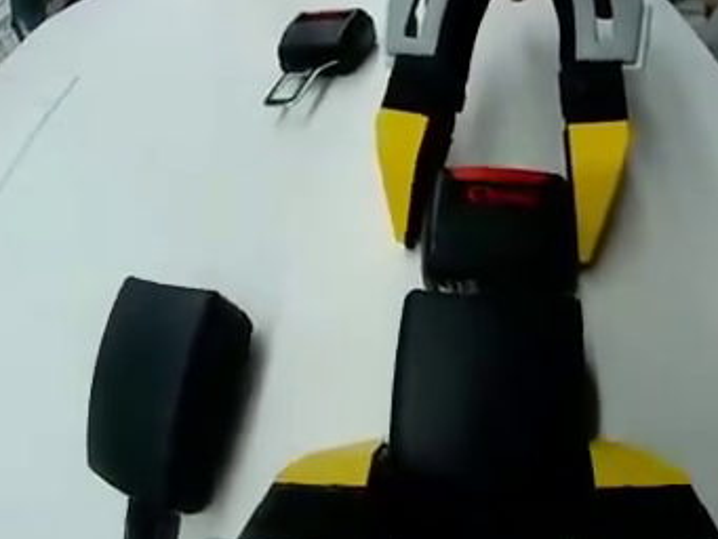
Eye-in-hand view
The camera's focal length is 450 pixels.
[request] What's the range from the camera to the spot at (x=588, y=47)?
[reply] Approx. 12.2 cm
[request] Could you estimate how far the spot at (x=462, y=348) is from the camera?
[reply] Approx. 10.5 cm
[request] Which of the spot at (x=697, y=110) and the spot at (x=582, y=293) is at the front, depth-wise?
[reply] The spot at (x=582, y=293)
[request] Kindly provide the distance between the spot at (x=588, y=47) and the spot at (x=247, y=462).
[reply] Approx. 18.1 cm
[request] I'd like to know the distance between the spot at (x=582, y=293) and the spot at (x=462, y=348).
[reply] Approx. 6.3 cm
